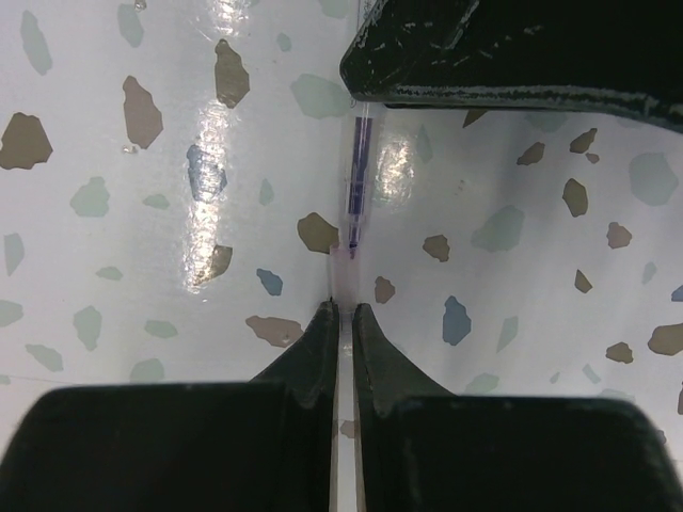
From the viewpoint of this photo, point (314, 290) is 15.1cm away.
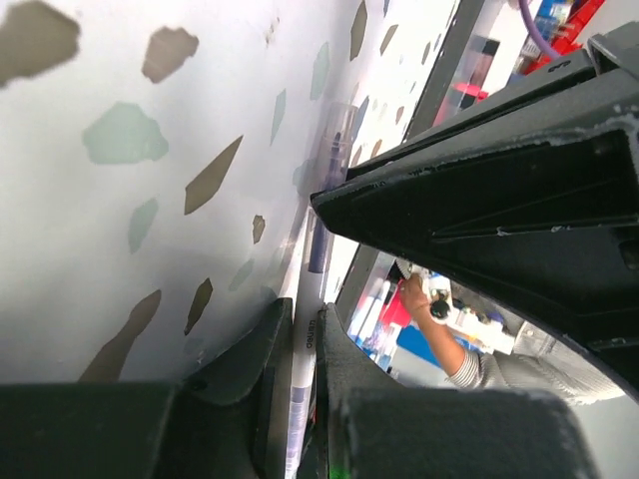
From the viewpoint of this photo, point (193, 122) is 6.1cm away.
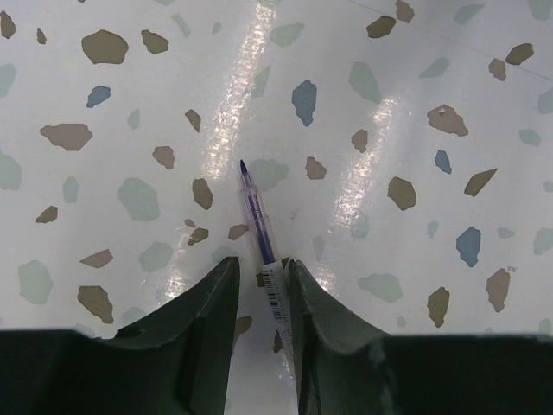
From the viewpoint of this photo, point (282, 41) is 14.8cm away.
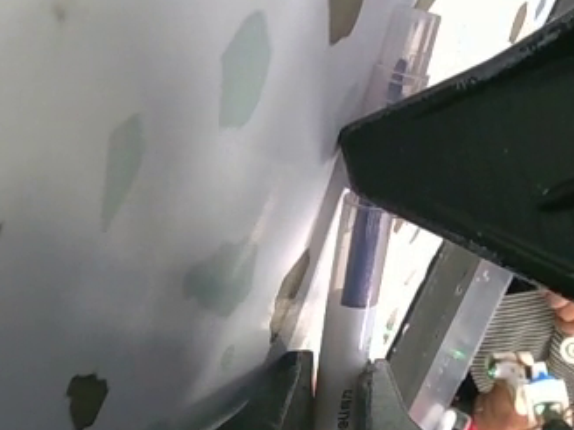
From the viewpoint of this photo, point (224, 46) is 7.6cm away.
